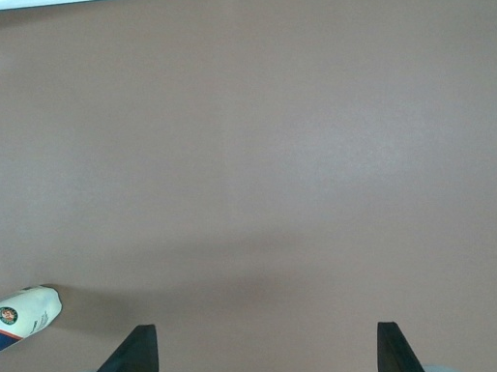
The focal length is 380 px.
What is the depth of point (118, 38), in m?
0.641
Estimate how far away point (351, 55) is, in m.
0.631
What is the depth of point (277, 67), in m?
0.634
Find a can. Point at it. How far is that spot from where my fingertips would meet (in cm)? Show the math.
Where the fingertips would meet: at (267, 329), depth ≈ 16.4 cm
Can: at (18, 317), depth ≈ 53.2 cm
Ahead = object depth - fingertip depth = 53.2 - 16.4 = 36.8 cm
Right of the fingertips ≈ -38.2 cm
Down from the fingertips ≈ 11.8 cm
Straight-line distance = sqrt(ahead^2 + right^2 + down^2) = sqrt(36.8^2 + (-38.2)^2 + 11.8^2) = 54.3 cm
